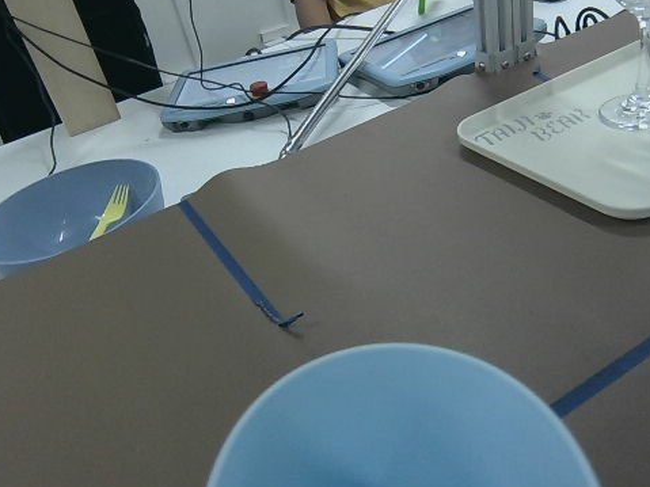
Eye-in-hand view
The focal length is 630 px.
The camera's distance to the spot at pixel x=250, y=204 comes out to 57.9 cm.
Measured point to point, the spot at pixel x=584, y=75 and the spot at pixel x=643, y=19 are 12.4 cm apart.
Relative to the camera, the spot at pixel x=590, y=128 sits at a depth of 56.2 cm.
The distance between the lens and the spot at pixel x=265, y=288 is 47.4 cm.
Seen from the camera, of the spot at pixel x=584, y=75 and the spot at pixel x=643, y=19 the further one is the spot at pixel x=584, y=75.
